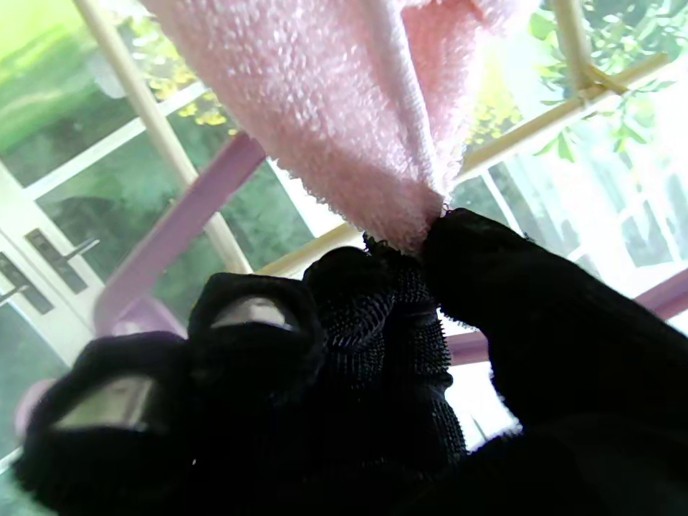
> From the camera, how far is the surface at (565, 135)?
About 51.1 cm.
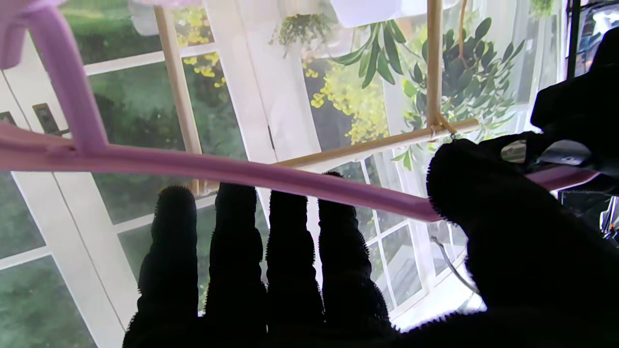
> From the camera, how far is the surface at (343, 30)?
About 46.3 cm.
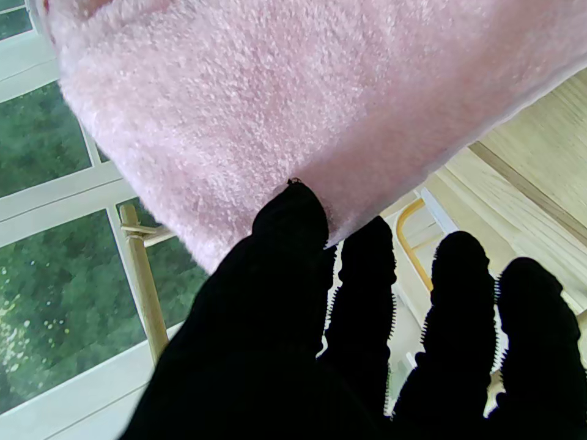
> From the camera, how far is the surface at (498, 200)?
About 31.6 cm.
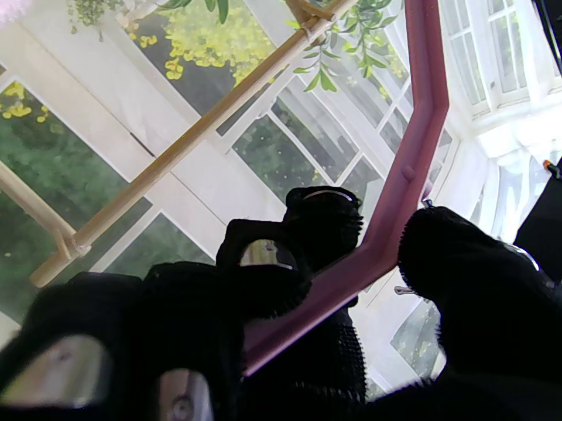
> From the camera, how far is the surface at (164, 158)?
About 25.9 cm.
